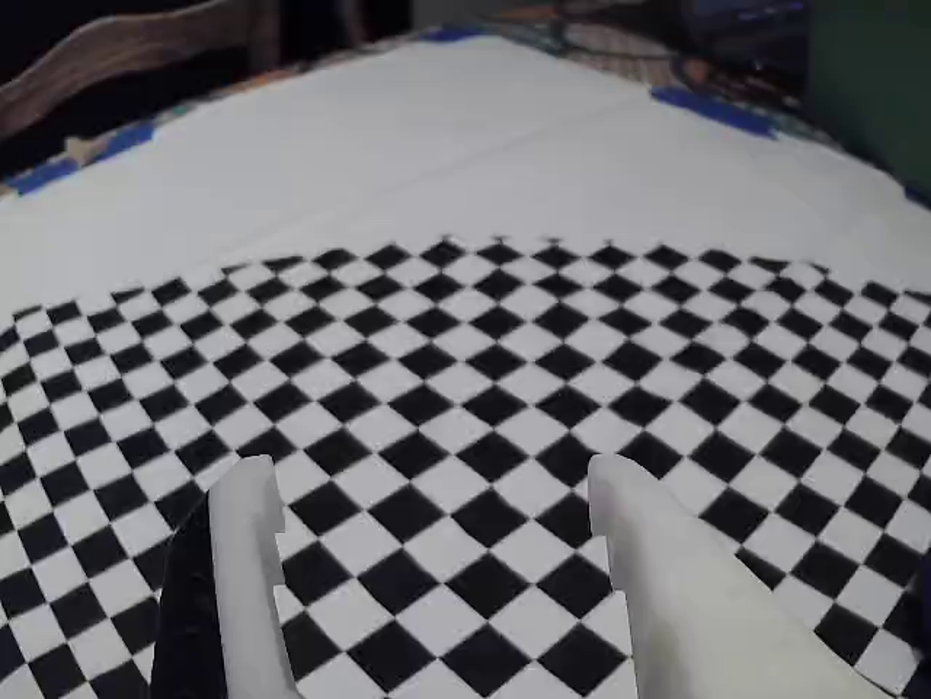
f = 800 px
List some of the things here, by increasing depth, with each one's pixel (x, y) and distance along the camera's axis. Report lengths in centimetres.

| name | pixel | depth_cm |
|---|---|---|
| black white checkered sheet | [431, 420] | 30.5 |
| dark green box | [869, 86] | 50.7 |
| blue tape strip | [29, 182] | 51.1 |
| blue tape strip | [130, 137] | 56.5 |
| blue tape strip | [754, 124] | 57.2 |
| wooden chair | [102, 48] | 58.5 |
| blue tape strip | [450, 34] | 77.9 |

